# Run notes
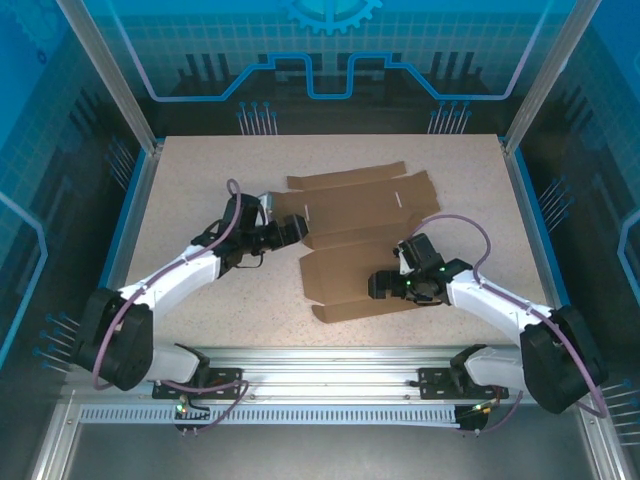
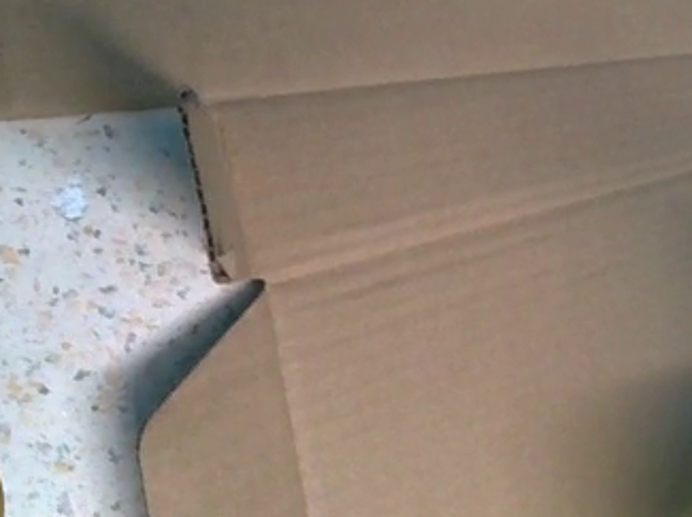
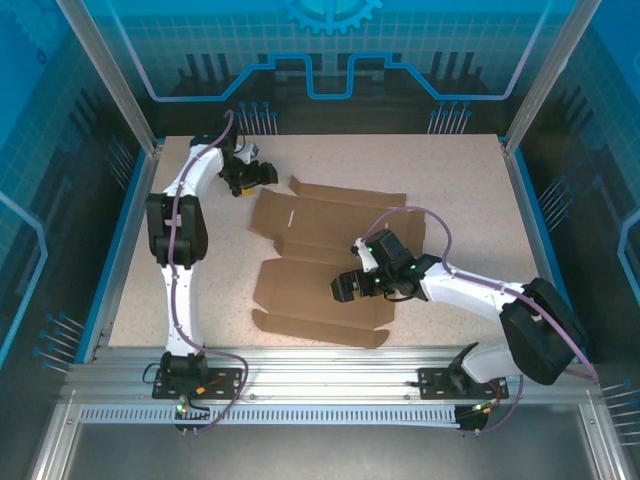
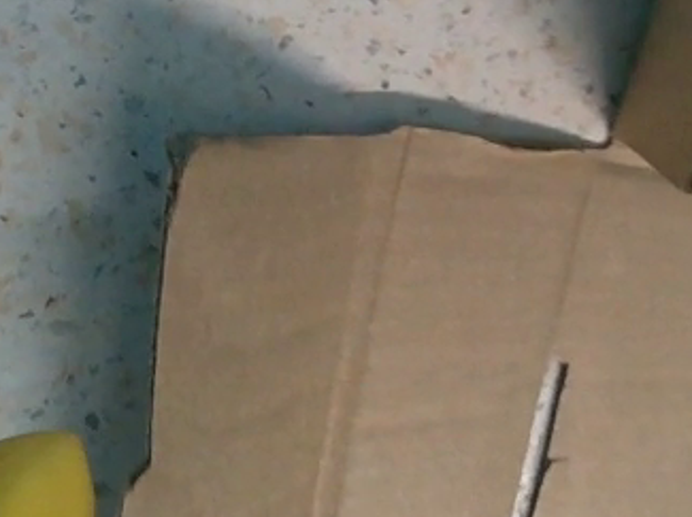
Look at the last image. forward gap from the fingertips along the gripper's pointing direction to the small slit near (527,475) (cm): 8
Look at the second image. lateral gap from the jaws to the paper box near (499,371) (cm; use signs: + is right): 3
